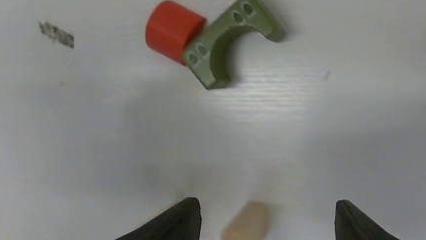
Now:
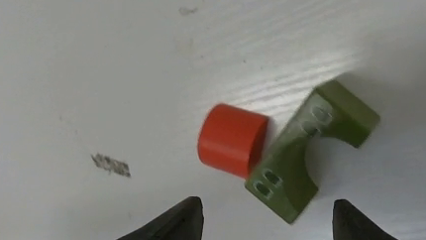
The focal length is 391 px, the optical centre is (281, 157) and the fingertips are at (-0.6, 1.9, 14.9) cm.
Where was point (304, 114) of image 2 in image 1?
[235, 7]
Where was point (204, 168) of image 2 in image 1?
[147, 49]
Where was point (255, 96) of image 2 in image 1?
out of view
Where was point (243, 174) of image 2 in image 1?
[177, 54]
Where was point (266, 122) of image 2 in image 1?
[202, 21]
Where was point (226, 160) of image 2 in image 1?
[167, 40]
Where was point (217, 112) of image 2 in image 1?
[165, 6]
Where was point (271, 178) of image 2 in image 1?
[202, 50]
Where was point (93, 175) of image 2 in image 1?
[37, 43]
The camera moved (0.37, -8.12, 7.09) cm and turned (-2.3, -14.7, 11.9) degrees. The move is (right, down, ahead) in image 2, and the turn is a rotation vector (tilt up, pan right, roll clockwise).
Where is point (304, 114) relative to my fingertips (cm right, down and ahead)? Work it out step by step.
Match in image 1: (235, 7)
Lens distortion: small
Corrected for the turn = (235, 7) rotated by (2.3, 14.7, -11.9) degrees = (303, -8)
Disparity in y = -8 - 114 = -122 px
Pixels from centre = -8 - 157 = -165 px
Depth = (focal length * move down - pixels from centre * move ahead) / disparity = (391 * (-8.12) - (-165) * 7.09) / (-122) = (-3174.92 - (-1169.85)) / (-122) = -2005.07 / (-122) = 16.4 cm
Right of the camera = (x - centre x) * depth / focal length = (304 - 281) * 16.4 / 391 = 1.0 cm
Down from the camera = (y - centre y) * depth / focal length = (114 - 157) * 16.4 / 391 = -1.8 cm
Offset = (right, down, depth) - fingertips = (1.0, -1.8, 16.4) - (-0.6, 1.9, 14.9) = (1.6, -3.7, 1.5) cm
Would closing now pinch that exact spot? no
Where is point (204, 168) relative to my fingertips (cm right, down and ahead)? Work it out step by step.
Match in image 1: (147, 49)
Lens distortion: small
Corrected for the turn = (147, 49) rotated by (2.3, 14.7, -11.9) degrees = (231, 57)
Disparity in y = 57 - 168 = -111 px
Pixels from centre = 57 - 157 = -100 px
Depth = (focal length * move down - pixels from centre * move ahead) / disparity = (391 * (-8.12) - (-100) * 7.09) / (-111) = (-3174.92 - (-709)) / (-111) = -2465.92 / (-111) = 22.2 cm
Right of the camera = (x - centre x) * depth / focal length = (204 - 281) * 22.2 / 391 = -4.4 cm
Down from the camera = (y - centre y) * depth / focal length = (168 - 157) * 22.2 / 391 = 0.6 cm
Offset = (right, down, depth) - fingertips = (-4.4, 0.6, 22.2) - (-0.6, 1.9, 14.9) = (-3.8, -1.3, 7.3) cm
Would closing now pinch that exact spot? no
